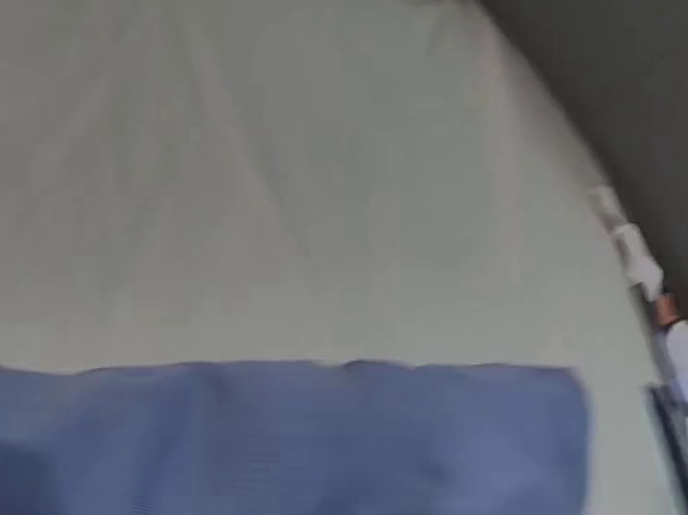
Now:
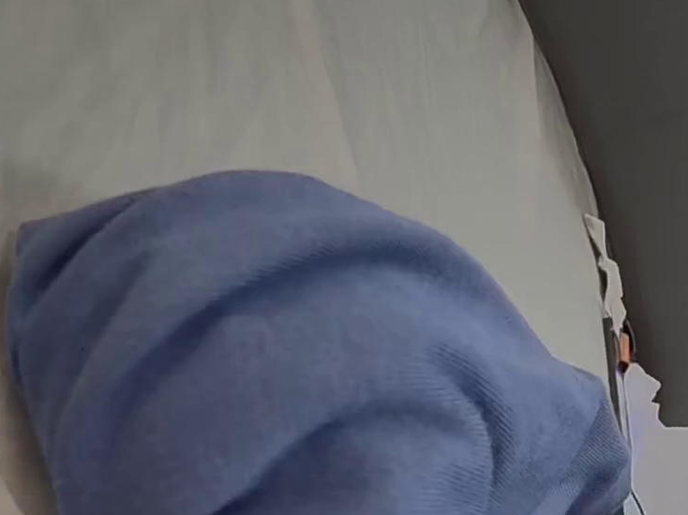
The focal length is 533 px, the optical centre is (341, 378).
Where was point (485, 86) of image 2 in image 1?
[441, 95]
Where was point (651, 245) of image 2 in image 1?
[671, 199]
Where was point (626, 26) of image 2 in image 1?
out of view
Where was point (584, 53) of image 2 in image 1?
[554, 34]
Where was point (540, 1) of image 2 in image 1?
out of view
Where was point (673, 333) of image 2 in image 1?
out of view
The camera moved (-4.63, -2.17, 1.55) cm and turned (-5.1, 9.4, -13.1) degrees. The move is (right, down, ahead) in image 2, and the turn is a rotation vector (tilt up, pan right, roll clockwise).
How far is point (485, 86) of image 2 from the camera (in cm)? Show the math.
Match in image 1: (441, 95)
Lens distortion: too large to triangulate
Depth ≈ 42.6 cm
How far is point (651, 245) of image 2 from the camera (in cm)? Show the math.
Match in image 1: (671, 199)
Lens distortion: too large to triangulate
Depth ≈ 76.7 cm
